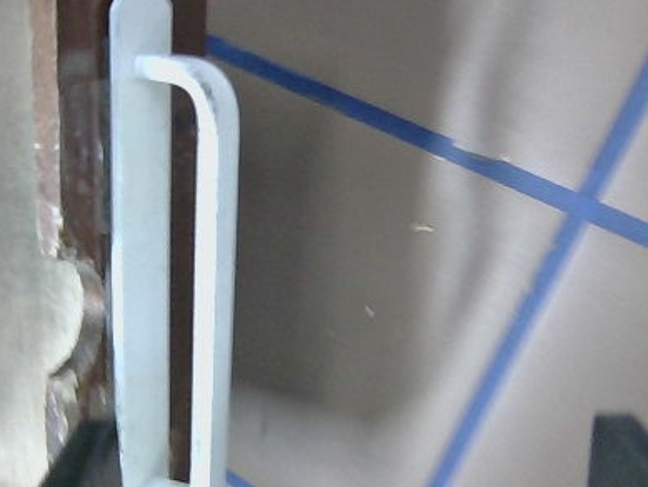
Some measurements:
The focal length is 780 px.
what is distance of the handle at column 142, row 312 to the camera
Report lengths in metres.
Roughly 0.23m from the viewpoint.
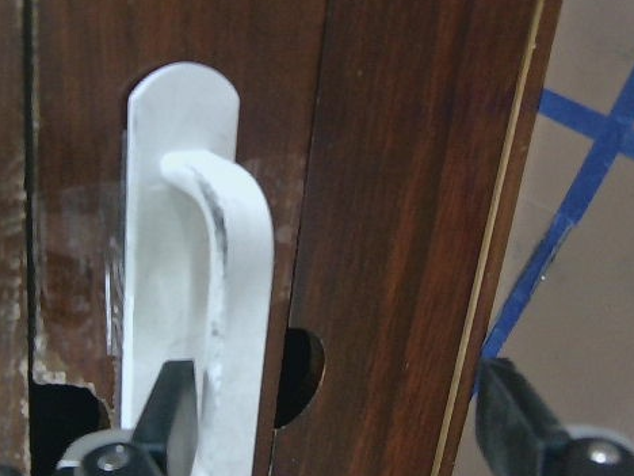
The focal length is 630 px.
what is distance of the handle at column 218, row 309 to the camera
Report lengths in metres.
Roughly 0.14m from the viewpoint.
